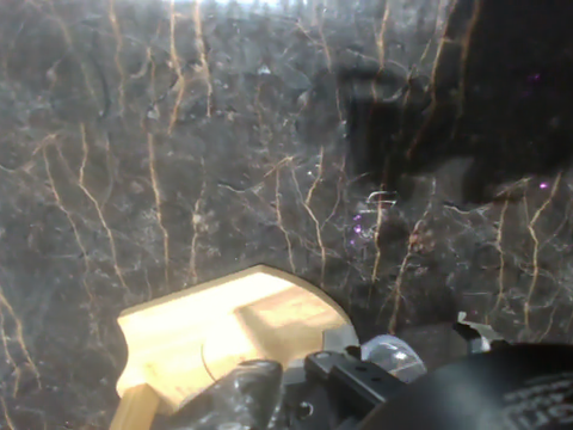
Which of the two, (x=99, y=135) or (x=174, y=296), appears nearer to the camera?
(x=99, y=135)

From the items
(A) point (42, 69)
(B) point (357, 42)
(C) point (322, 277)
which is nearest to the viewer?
(B) point (357, 42)

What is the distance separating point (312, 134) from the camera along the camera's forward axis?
0.33m

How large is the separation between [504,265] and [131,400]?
0.30 meters

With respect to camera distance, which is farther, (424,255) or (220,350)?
(220,350)

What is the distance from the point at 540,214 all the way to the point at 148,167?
0.25 meters

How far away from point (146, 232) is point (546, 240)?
27.0 cm

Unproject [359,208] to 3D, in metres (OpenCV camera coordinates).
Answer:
(0.048, -0.004, 0.352)

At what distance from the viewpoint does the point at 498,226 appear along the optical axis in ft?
1.15

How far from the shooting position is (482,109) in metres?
0.31

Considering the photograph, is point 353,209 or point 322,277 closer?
point 353,209

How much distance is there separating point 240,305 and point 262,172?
10.6cm

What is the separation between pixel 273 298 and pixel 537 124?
207 millimetres

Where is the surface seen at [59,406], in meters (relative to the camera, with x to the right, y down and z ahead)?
(-0.197, 0.167, 0.481)

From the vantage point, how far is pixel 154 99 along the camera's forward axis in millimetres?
325

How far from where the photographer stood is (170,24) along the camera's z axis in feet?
0.99

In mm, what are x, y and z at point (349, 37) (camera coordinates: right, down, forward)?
(35, -98, 297)

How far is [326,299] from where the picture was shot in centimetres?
38.8

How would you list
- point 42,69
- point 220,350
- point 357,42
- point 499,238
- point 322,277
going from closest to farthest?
point 357,42
point 42,69
point 499,238
point 322,277
point 220,350

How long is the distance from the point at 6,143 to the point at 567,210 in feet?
1.18

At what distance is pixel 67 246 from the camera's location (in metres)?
0.39

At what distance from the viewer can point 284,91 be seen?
316 millimetres

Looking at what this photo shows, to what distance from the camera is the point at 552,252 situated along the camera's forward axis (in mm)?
358
